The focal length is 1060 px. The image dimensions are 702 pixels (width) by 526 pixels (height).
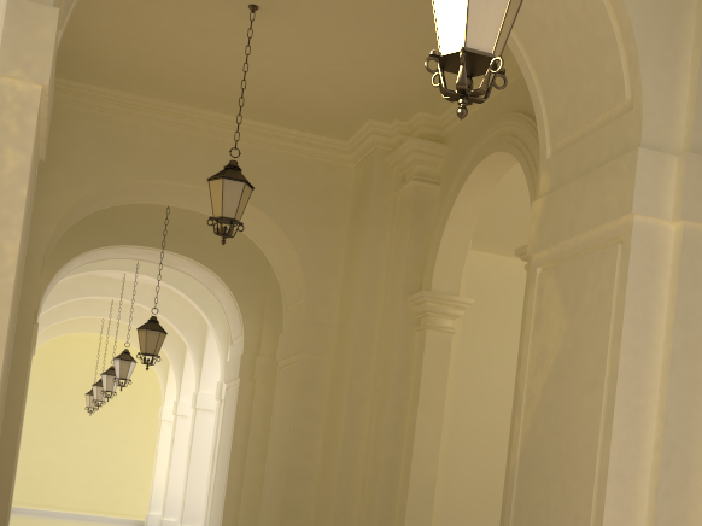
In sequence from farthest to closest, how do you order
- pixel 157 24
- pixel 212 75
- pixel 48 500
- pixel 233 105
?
pixel 48 500 > pixel 233 105 > pixel 212 75 > pixel 157 24

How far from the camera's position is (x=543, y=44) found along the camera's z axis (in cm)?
794

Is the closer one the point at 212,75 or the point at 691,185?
the point at 691,185

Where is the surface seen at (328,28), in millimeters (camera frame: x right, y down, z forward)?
(-238, -2477, 11890)

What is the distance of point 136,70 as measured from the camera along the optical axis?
13.7 meters

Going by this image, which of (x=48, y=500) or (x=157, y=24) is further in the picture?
(x=48, y=500)

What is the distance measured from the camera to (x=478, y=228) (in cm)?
1923

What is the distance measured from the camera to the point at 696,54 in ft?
23.1

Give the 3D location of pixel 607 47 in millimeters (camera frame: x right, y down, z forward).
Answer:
(1693, -1396, 7278)

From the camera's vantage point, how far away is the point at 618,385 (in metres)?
6.53

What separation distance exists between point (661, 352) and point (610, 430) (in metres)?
0.61

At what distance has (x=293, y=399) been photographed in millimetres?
14745

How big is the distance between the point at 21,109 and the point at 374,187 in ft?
29.2

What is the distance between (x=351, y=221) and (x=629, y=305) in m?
8.70

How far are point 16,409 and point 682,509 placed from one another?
31.4 feet

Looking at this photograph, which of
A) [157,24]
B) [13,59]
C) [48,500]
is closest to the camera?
[13,59]

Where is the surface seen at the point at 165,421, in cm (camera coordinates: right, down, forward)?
(-617, 526, 3485)

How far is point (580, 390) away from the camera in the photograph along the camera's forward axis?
6.94 m

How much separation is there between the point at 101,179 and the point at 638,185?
920 centimetres

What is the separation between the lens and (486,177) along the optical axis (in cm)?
1259

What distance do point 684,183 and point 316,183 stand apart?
29.3 feet

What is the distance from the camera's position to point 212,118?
1483 centimetres

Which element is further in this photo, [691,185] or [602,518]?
[691,185]
